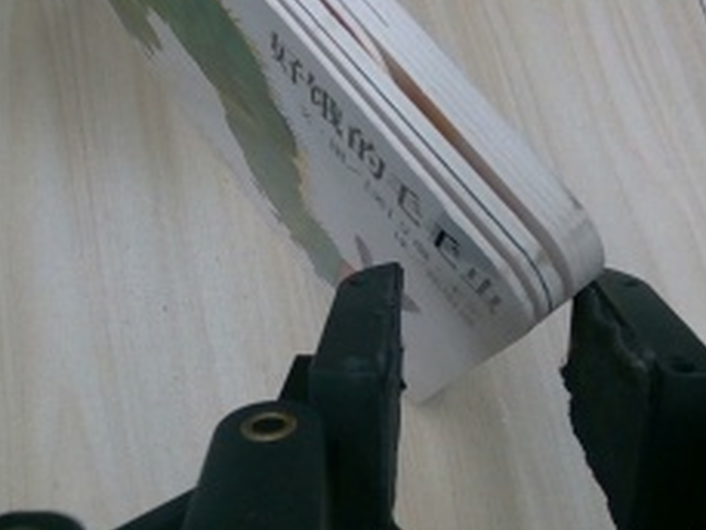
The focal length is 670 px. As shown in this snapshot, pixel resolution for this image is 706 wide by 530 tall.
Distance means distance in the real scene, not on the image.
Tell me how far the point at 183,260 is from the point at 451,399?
0.09 m

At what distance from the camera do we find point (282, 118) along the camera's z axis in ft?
0.49

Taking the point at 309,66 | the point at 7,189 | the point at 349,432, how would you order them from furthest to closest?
the point at 7,189 > the point at 309,66 > the point at 349,432

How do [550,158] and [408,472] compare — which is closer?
[408,472]

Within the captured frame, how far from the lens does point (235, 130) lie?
0.616 ft

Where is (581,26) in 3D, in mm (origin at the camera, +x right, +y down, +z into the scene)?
(83, -86, 235)

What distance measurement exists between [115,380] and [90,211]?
0.175 ft

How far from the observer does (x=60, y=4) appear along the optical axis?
9.26 inches

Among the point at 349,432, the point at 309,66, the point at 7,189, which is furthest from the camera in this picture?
the point at 7,189

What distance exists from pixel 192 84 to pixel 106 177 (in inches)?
1.79

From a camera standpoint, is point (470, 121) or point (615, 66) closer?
point (470, 121)

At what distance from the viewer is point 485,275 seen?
0.296 ft

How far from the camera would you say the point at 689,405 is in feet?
0.23

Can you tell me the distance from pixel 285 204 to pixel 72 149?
0.260 feet

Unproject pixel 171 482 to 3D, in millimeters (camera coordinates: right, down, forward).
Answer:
(-51, 62, 197)

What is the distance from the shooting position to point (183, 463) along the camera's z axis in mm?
199

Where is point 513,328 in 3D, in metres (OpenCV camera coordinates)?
(0.023, 0.009, 0.093)

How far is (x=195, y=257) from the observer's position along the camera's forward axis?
21.4 centimetres

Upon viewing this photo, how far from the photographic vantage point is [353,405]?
0.246 feet

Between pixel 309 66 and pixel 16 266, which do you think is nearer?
pixel 309 66

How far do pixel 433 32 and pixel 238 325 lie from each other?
120 millimetres

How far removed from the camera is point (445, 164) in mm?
89

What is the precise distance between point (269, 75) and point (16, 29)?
0.14 meters
